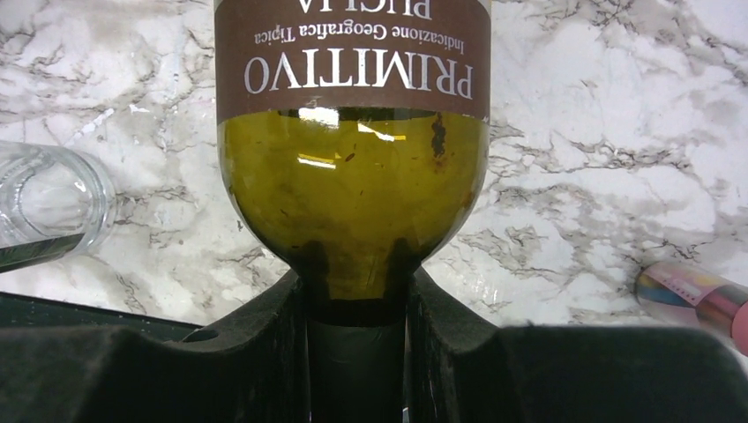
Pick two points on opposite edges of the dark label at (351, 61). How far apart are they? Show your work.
Actual size ≈ 6.4 cm
Endpoints: (216, 61), (489, 61)
Size in pixels = 489 - 216 = 273 px
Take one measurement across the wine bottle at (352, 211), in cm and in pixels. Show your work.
Actual size ≈ 5.8 cm
Endpoints: (238, 211), (469, 211)
Size in pixels = 469 - 238 = 231 px
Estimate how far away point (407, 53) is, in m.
0.076
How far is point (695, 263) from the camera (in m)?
0.323
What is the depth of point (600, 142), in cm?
31.5
